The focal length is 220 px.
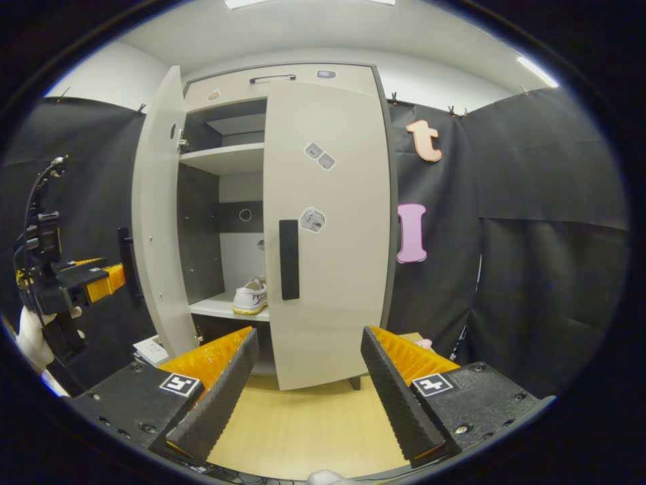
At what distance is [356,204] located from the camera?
41.1 cm

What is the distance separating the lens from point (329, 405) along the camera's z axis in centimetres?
45.7

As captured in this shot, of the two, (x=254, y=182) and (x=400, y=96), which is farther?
(x=400, y=96)

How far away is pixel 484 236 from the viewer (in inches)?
37.59

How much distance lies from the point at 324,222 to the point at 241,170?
1.439 feet

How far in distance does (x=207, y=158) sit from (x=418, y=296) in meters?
1.180

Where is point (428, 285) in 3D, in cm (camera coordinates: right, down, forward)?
(58.3, 26.0, 106.4)

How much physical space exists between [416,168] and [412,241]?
432 millimetres

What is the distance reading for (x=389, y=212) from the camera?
0.439m

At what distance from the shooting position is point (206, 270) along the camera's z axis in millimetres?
607

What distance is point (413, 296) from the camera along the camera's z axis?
1074mm

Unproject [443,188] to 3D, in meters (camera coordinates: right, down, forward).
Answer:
(0.653, -0.329, 0.994)

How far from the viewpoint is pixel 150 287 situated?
0.975ft

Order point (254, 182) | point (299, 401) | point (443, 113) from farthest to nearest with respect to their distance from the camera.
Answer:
point (443, 113) > point (254, 182) > point (299, 401)

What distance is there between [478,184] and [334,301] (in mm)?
1116

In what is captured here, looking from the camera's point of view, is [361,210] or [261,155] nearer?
[361,210]

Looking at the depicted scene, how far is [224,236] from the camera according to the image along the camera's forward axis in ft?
2.375
